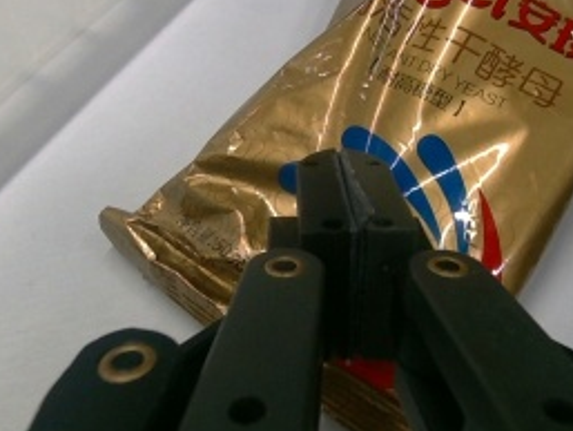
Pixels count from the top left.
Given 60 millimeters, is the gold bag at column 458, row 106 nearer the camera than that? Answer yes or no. no
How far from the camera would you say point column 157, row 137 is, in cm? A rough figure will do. about 15 centimeters
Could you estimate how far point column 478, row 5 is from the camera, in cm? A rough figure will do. about 10 centimeters
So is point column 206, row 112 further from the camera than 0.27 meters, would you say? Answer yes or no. no
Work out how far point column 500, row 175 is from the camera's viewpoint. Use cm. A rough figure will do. about 9 centimeters
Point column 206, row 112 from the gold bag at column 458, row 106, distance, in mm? about 82 millimeters
